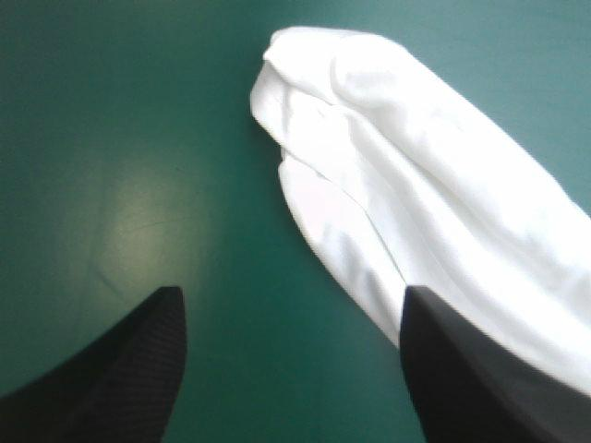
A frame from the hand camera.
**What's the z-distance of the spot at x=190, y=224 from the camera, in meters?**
Roughly 0.236 m.

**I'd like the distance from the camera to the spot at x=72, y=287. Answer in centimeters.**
Roughly 24.4 cm.

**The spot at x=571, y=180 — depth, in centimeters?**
Roughly 22.0 cm.

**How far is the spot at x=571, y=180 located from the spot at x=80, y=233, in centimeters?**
Roughly 24.7 cm.

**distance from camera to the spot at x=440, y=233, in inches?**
Roughly 8.2 in.

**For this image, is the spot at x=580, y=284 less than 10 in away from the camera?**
Yep.

